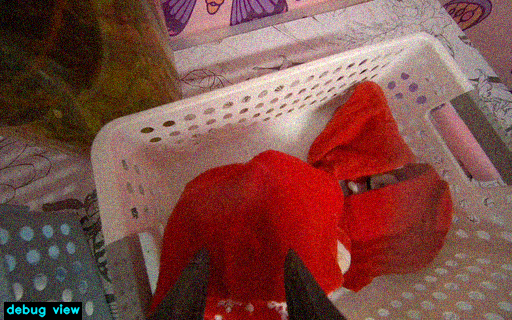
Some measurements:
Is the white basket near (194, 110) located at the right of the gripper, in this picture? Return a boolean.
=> false
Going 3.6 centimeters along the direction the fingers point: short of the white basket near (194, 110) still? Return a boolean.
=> true
